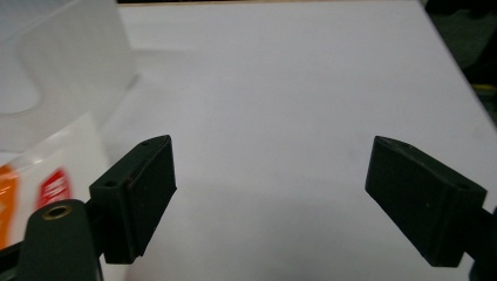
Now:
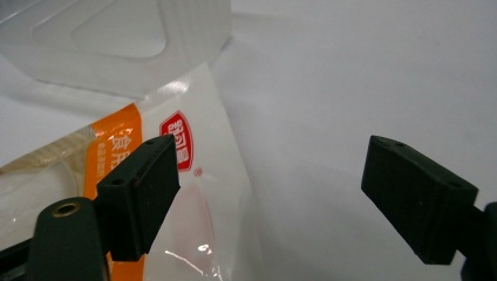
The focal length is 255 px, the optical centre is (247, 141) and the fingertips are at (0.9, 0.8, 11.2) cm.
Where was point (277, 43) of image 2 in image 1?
[183, 77]
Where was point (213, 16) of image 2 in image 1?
[108, 59]
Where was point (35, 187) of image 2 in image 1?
out of view
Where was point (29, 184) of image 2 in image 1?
out of view
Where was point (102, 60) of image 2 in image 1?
out of view
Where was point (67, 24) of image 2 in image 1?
out of view
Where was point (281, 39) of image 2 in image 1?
[187, 72]
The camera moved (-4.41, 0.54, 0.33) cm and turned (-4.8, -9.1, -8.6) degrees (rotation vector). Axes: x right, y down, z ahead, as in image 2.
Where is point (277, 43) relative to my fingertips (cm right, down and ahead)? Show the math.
In image 1: (183, 77)
Lens distortion: small
Without the rotation = (183, 77) rotated by (4.8, 9.1, 8.6) degrees = (235, 50)
Parallax in x = 235 − 277 = -42 px
Pixels from centre = 235 − 247 = -12 px
Depth = (focal length × move right − pixels from centre × move ahead) ÷ parallax = (255 × (-4.41) − (-12) × 0.33) ÷ (-42) = (-1124.55 − (-3.96)) ÷ (-42) = -1120.59 ÷ (-42) = 26.7 cm
Right of the camera = (x − centre x) × depth ÷ focal length = (277 − 247) × 26.7 ÷ 255 = 3.1 cm
Down from the camera = (y − centre y) × depth ÷ focal length = (43 − 141) × 26.7 ÷ 255 = -10.3 cm
Offset = (right, down, depth) − fingertips = (3.1, -10.3, 26.7) − (0.9, 0.8, 11.2) = (2.2, -11.1, 15.5) cm
Between the fingers? no
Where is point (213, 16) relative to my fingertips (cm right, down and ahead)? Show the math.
In image 1: (108, 59)
Lens distortion: small
Without the rotation = (108, 59) rotated by (4.8, 9.1, 8.6) degrees = (168, 25)
Parallax in x = 168 − 213 = -45 px
Pixels from centre = 168 − 247 = -79 px
Depth = (focal length × move right − pixels from centre × move ahead) ÷ parallax = (255 × (-4.41) − (-79) × 0.33) ÷ (-45) = (-1124.55 − (-26.07)) ÷ (-45) = -1098.48 ÷ (-45) = 24.4 cm
Right of the camera = (x − centre x) × depth ÷ focal length = (213 − 247) × 24.4 ÷ 255 = -3.3 cm
Down from the camera = (y − centre y) × depth ÷ focal length = (16 − 141) × 24.4 ÷ 255 = -12.0 cm
Offset = (right, down, depth) − fingertips = (-3.3, -12.0, 24.4) − (0.9, 0.8, 11.2) = (-4.2, -12.8, 13.2) cm
Between the fingers? no
